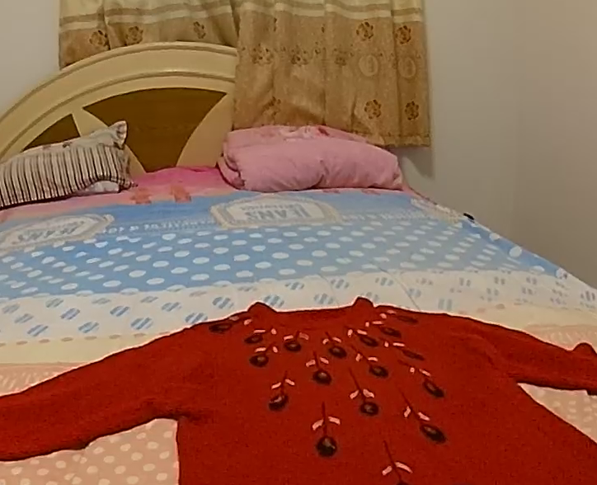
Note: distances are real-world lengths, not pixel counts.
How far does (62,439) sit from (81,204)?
1.25 m

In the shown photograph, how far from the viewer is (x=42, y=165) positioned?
64.35 inches

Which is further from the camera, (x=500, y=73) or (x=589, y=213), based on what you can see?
(x=500, y=73)

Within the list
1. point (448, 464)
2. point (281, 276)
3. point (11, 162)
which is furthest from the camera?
point (11, 162)

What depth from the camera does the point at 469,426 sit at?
42.6 cm

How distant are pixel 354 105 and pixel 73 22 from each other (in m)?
1.20

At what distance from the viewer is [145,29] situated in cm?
188.9

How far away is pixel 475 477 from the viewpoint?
357 millimetres

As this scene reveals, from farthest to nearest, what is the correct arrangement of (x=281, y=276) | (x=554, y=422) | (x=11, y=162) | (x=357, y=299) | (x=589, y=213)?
(x=589, y=213) → (x=11, y=162) → (x=281, y=276) → (x=357, y=299) → (x=554, y=422)

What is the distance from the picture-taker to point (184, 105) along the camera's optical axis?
6.416 feet

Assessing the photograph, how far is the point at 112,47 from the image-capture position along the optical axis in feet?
6.12

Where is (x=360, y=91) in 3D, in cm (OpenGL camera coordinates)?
(27.1, 63.8, -206.1)

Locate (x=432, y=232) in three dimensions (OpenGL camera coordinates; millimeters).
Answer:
(308, 31, -1139)

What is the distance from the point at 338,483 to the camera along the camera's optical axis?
353mm

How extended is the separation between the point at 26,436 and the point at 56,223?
1.01 meters

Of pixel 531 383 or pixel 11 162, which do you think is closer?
pixel 531 383

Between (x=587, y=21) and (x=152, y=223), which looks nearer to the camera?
(x=152, y=223)

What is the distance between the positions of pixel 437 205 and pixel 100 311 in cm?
107.3

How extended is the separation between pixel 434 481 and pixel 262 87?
1.82m

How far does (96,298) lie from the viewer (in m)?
0.74

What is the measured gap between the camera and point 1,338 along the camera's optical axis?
604mm

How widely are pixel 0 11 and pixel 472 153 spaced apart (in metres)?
2.19

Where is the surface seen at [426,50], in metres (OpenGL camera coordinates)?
(0.591, 0.879, -2.129)
